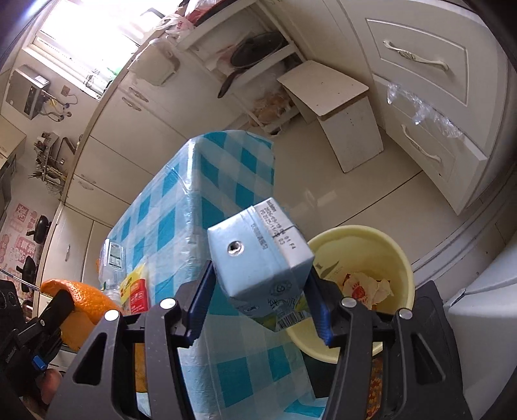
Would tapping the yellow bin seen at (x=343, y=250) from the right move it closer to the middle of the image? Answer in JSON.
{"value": "yes"}

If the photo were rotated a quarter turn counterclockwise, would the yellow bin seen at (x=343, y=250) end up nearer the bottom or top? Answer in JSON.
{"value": "top"}

